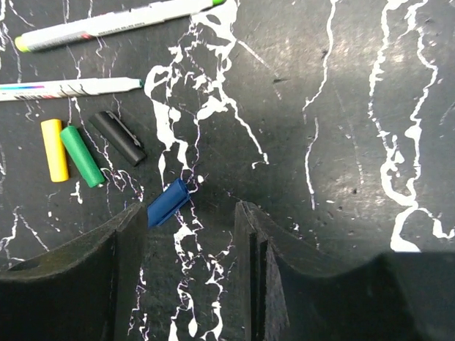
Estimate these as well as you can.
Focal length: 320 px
end effector to the blue pen cap seen at (174, 197) axial	3.3 centimetres
the blue pen cap seen at (174, 197) left/right of gripper	left
